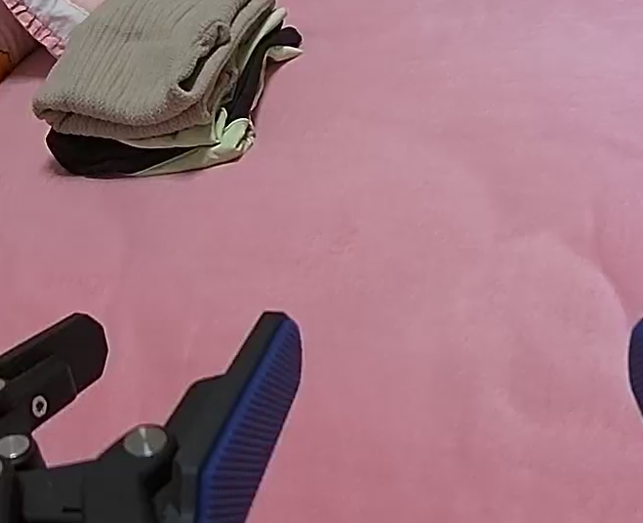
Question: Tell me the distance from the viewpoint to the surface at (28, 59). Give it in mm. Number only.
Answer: 1004

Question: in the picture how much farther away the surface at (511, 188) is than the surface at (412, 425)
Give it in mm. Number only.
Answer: 114

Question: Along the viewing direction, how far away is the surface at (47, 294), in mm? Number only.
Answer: 566

